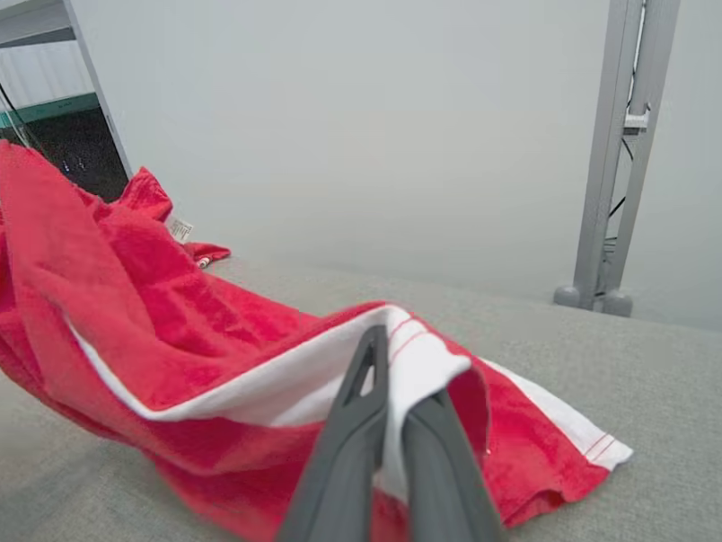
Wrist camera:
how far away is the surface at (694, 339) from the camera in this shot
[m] About 0.348 m from the camera.
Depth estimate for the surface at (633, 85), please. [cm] About 52.6 cm.
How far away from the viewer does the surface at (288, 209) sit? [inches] The surface at (288, 209) sits about 34.6 in away.
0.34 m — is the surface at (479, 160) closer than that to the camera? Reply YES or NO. NO.
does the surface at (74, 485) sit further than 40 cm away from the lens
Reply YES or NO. NO.
